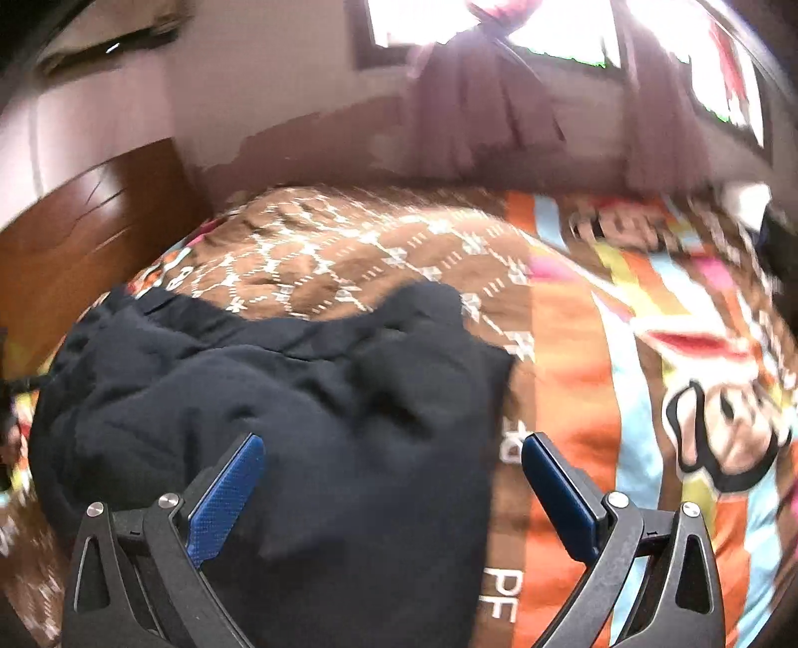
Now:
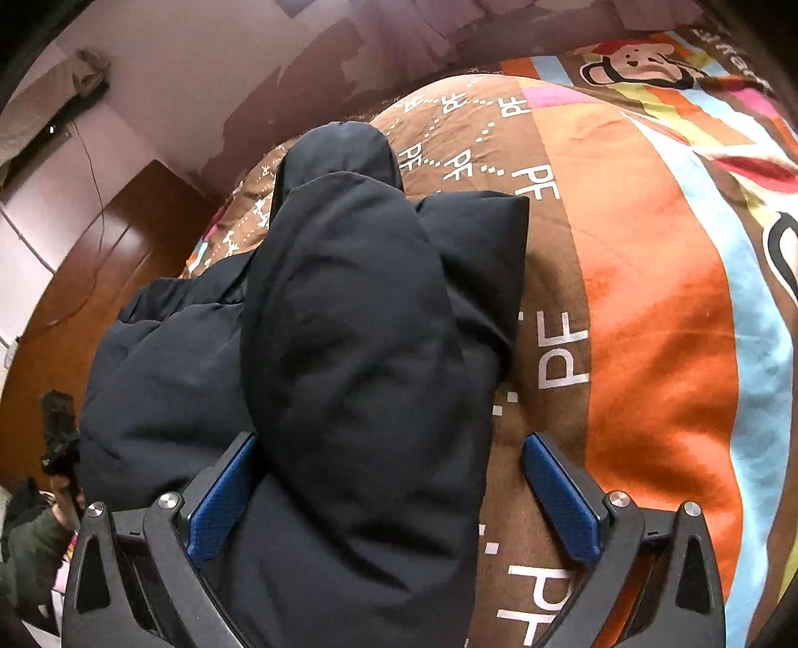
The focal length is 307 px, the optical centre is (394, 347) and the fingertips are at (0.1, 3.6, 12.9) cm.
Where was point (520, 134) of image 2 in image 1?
[518, 301]
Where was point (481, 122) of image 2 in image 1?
[491, 277]
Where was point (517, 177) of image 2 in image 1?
[508, 336]
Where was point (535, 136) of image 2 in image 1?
[528, 306]
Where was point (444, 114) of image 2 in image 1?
[464, 252]
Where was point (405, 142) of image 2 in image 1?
[426, 260]
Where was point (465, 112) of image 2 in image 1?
[481, 260]
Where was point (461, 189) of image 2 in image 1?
[469, 329]
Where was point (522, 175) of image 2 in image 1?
[512, 335]
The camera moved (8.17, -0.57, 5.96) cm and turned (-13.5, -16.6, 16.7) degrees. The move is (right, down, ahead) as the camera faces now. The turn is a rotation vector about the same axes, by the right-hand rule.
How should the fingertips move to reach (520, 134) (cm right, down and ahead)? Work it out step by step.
Match in image 1: (518, 301)
Lens distortion: too large to triangulate
Depth by eye ~ 15.9 cm
Right of the camera ~ 8.6 cm
Down from the camera ~ -14.5 cm
Offset = (right, down, depth) - fingertips = (8.6, -14.5, 15.9) - (0.1, 3.6, 12.9) = (8.5, -18.1, 3.0) cm
Between the fingers? no
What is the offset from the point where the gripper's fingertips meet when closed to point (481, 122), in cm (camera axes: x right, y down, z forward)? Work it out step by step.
Match in image 1: (491, 277)
Lens distortion: too large to triangulate
Depth by eye ~ 18.5 cm
Right of the camera ~ 6.8 cm
Down from the camera ~ -17.5 cm
Offset = (right, down, depth) - fingertips = (6.8, -17.5, 18.5) - (0.1, 3.6, 12.9) = (6.7, -21.1, 5.6) cm
Between the fingers? no
